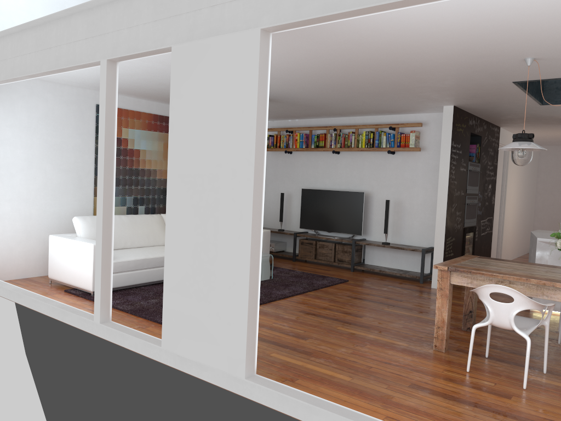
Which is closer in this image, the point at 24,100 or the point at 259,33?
the point at 259,33

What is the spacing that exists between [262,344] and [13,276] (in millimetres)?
3730

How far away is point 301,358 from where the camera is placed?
12.5 ft

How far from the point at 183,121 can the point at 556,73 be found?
3558 millimetres

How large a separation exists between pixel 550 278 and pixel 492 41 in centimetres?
186

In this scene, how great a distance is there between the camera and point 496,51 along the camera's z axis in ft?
12.9

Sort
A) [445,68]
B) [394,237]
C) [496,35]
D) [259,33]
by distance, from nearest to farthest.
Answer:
[259,33], [496,35], [445,68], [394,237]

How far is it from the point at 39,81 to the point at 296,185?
14.6 ft

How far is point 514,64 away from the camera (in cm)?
431

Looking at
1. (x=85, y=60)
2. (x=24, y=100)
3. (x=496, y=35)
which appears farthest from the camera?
(x=24, y=100)

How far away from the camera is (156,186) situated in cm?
765

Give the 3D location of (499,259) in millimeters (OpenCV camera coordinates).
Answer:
(2094, 468, 4637)

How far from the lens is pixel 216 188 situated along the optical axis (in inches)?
121

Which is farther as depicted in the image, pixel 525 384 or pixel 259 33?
pixel 525 384

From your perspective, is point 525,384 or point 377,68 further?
point 377,68

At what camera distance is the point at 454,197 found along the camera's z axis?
682cm

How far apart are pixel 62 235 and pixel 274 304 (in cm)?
267

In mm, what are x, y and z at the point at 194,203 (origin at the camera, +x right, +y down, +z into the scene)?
(-564, -45, 3196)

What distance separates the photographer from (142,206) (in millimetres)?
7467

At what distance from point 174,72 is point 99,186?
46.6 inches

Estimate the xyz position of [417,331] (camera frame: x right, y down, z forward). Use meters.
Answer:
(1.31, 1.16, 4.66)

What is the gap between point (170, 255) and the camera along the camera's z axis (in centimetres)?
335

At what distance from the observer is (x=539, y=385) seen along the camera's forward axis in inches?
138
